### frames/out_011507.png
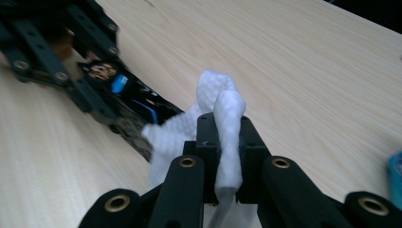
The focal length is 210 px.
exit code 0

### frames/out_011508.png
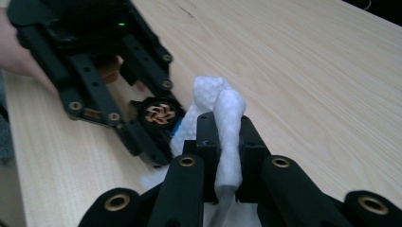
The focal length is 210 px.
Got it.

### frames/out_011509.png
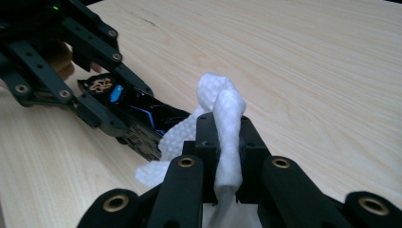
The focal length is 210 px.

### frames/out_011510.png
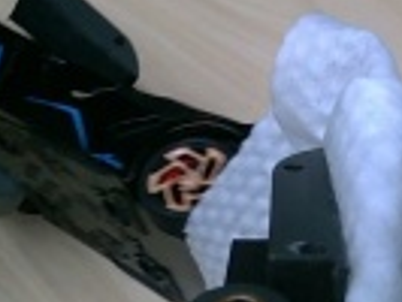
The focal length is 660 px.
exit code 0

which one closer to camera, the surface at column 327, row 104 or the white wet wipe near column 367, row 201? white wet wipe near column 367, row 201
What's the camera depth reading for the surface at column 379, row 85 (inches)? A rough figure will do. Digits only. 4
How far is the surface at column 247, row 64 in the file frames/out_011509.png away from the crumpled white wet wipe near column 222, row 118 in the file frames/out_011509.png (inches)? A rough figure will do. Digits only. 8
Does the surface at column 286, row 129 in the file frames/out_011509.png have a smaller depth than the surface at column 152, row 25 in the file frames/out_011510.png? Yes.
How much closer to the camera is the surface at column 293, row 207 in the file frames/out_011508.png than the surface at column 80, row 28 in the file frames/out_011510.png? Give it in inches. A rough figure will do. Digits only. 5
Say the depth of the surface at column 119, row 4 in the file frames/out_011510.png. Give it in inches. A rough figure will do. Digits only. 12
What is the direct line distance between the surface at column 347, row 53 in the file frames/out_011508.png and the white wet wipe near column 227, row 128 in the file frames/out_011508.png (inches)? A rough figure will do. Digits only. 13
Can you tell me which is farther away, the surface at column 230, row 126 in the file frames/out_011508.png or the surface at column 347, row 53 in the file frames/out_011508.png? surface at column 347, row 53 in the file frames/out_011508.png
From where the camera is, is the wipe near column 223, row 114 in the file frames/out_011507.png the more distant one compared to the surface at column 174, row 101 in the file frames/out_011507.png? No.
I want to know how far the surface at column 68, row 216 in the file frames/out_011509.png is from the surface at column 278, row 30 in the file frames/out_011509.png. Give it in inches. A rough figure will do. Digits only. 14
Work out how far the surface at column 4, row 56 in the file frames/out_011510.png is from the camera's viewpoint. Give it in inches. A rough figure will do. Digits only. 7
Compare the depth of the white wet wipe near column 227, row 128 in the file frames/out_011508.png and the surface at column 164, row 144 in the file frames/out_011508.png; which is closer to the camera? white wet wipe near column 227, row 128 in the file frames/out_011508.png
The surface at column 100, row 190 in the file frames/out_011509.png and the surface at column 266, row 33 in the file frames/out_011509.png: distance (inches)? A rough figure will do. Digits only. 12
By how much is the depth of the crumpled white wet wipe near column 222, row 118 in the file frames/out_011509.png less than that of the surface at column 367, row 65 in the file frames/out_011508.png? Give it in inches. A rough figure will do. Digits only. 8
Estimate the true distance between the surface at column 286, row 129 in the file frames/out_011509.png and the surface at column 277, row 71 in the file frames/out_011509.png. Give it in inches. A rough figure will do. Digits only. 4
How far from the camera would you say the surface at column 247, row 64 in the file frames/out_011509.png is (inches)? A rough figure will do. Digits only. 11
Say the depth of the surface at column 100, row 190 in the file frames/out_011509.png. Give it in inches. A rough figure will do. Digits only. 7
